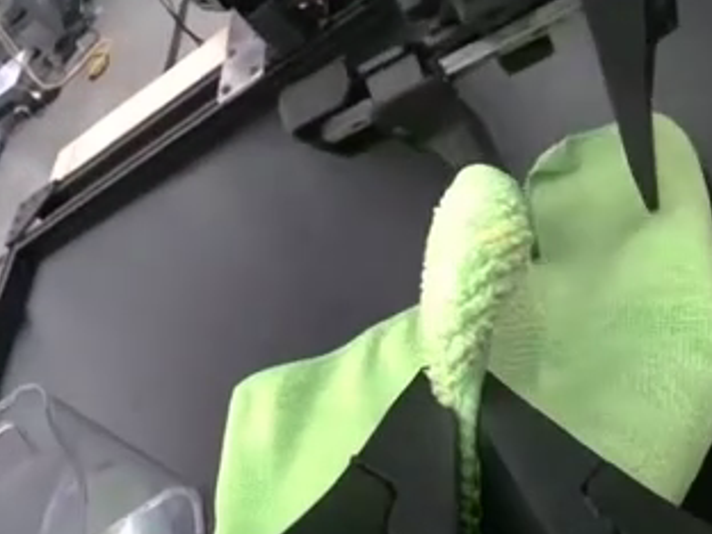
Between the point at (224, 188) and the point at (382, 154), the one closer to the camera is the point at (382, 154).
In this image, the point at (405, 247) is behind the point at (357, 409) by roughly 2 inches.
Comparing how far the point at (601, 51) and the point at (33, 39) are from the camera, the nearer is the point at (601, 51).
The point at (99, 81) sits 154 inches from the camera.
